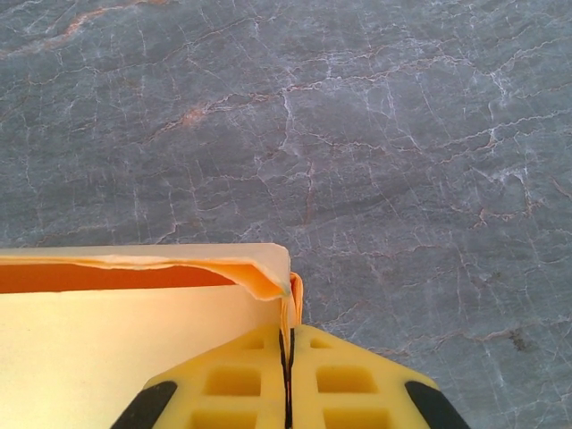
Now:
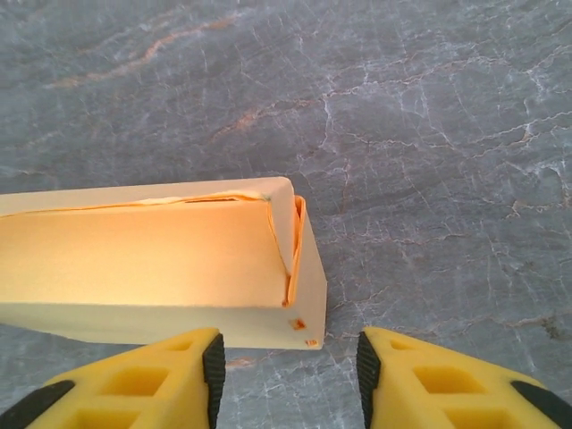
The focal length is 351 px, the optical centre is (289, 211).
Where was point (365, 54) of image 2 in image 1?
[327, 45]
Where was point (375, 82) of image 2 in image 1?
[339, 78]
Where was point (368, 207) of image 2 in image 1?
[334, 217]
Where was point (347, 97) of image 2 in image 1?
[308, 93]
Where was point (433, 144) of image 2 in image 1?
[400, 147]
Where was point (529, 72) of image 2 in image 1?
[492, 75]
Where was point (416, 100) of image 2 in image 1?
[382, 99]
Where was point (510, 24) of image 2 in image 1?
[473, 24]
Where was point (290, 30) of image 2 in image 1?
[243, 13]
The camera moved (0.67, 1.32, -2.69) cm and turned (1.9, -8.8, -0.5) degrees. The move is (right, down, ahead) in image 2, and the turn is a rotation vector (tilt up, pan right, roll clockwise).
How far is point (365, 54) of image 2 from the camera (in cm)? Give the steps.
Same point in image 1: (327, 45)
Lens distortion: small
Corrected for the turn = (327, 45) rotated by (-1.9, 8.8, 0.5) degrees = (383, 55)
Parallax in x = 383 − 365 = 18 px
Pixels from centre = 383 − 289 = 94 px
Depth = (focal length × move right − pixels from centre × move ahead) ÷ parallax = (351 × 0.67 − 94 × (-2.69)) ÷ 18 = (235.17 − (-252.86)) ÷ 18 = 488.03 ÷ 18 = 27.1 cm
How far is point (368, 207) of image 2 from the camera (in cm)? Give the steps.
Same point in image 1: (334, 217)
Lens distortion: small
Corrected for the turn = (334, 217) rotated by (-1.9, 8.8, 0.5) degrees = (390, 230)
Parallax in y = 230 − 207 = 23 px
Pixels from centre = 230 − 211 = 19 px
Depth = (focal length × move down − pixels from centre × move ahead) ÷ parallax = (351 × 1.32 − 19 × (-2.69)) ÷ 23 = (463.32 − (-51.11)) ÷ 23 = 514.43 ÷ 23 = 22.4 cm
